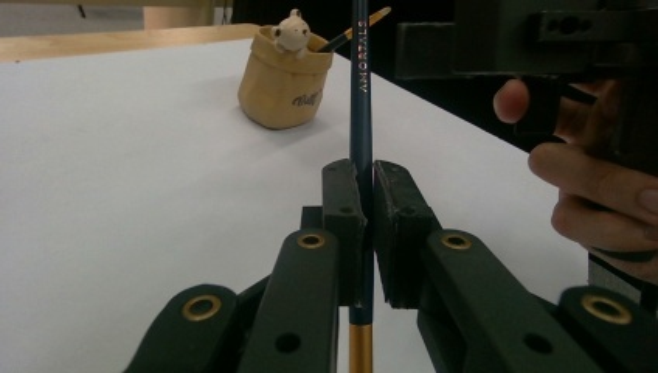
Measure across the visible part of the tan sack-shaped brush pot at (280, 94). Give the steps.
Physical size ≈ 7.2 cm
Opposite edges: (246, 69), (321, 89)
Size in pixels = √((321 − 246)² + (89 − 69)²) = 78 px
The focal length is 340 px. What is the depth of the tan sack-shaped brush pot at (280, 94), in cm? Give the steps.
Depth = focal length × physical size / size in pixels = 340 × 7.2 / 78 = 31.4 cm
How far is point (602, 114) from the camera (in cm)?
14.9
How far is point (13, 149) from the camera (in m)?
0.223
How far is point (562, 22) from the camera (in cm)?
10.9
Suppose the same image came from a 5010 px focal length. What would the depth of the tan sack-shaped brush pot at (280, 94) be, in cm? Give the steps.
Depth = focal length × physical size / size in pixels = 5010 × 7.2 / 78 = 462.5 cm
